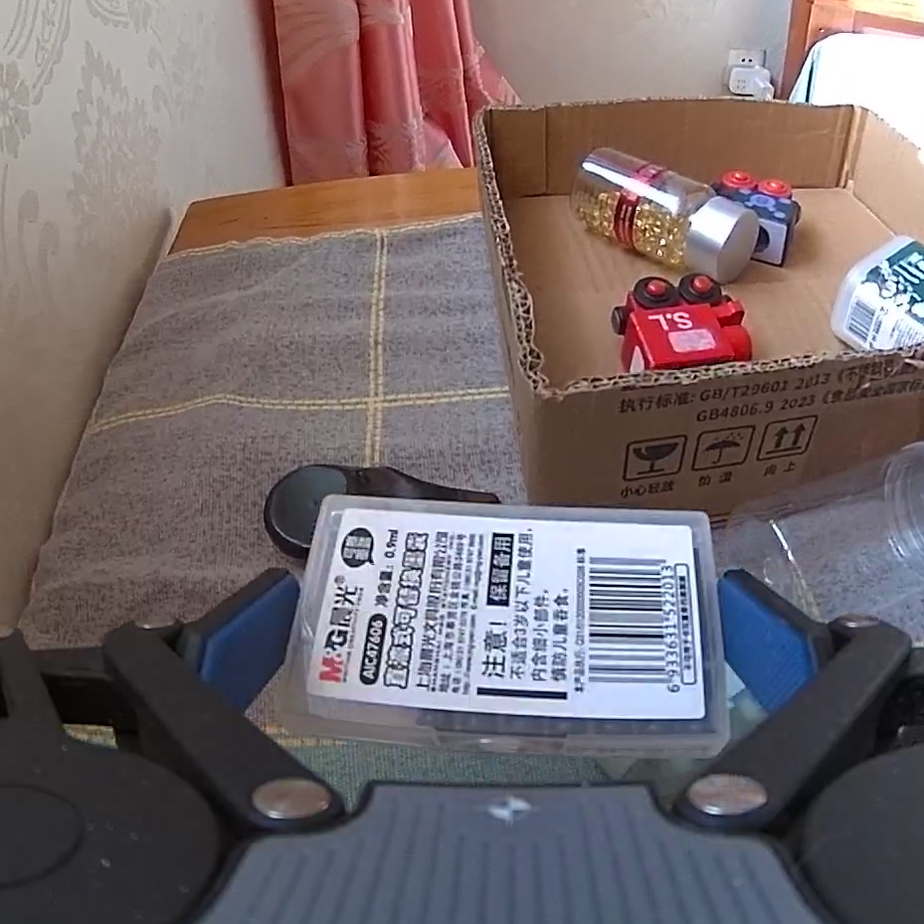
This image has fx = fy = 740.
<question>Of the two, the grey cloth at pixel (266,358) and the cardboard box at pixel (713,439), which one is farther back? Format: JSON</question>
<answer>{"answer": "grey cloth"}</answer>
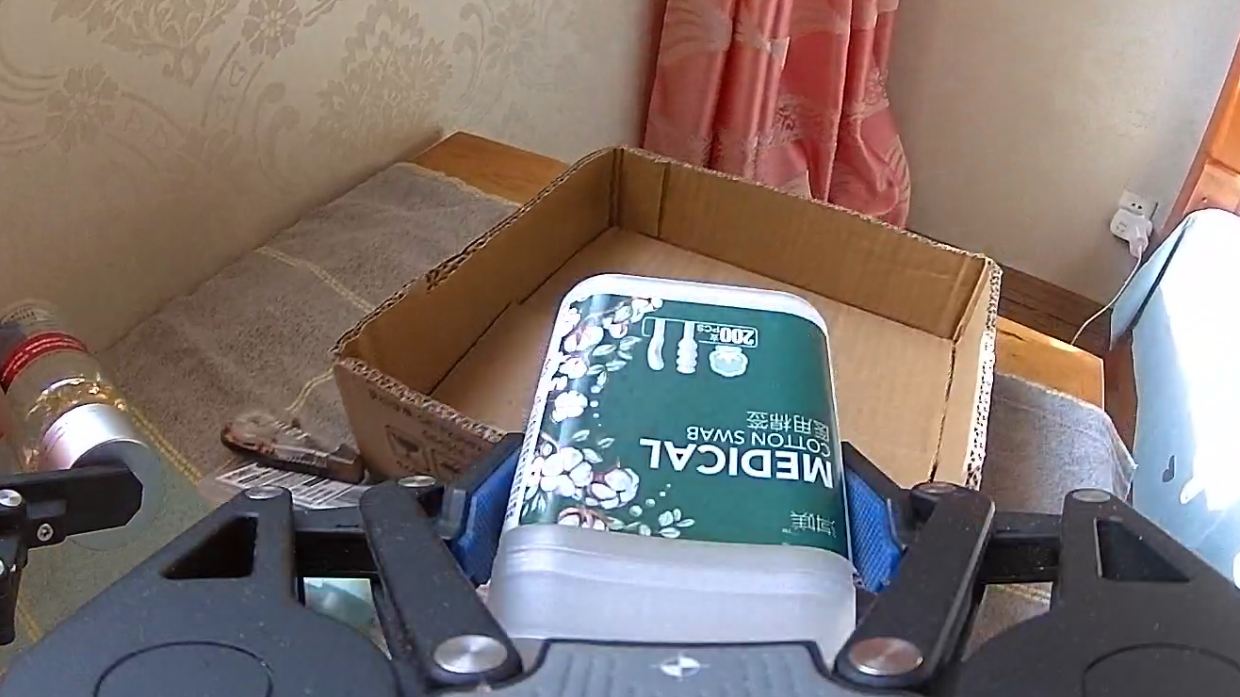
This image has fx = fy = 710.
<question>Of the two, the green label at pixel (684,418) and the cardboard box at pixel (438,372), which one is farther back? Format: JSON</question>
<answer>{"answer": "cardboard box"}</answer>
